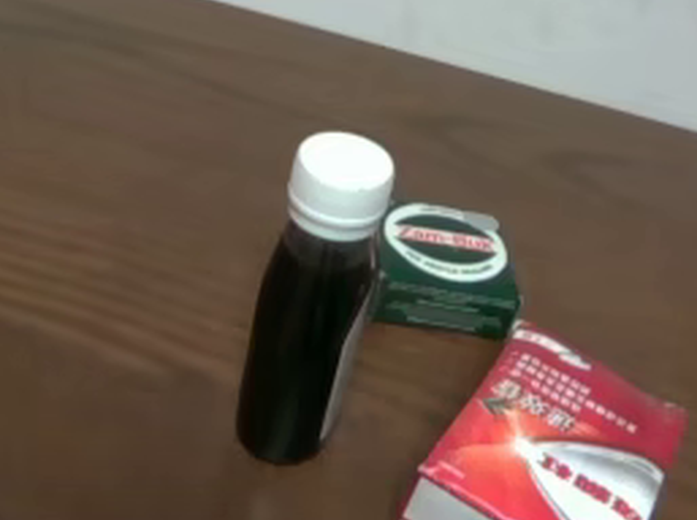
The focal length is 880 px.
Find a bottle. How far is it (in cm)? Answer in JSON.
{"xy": [321, 272], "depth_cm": 26.2}
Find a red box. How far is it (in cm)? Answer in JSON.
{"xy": [532, 499], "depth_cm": 26.8}
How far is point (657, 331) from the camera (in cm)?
41.6
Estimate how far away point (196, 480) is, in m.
0.289
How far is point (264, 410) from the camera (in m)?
0.286
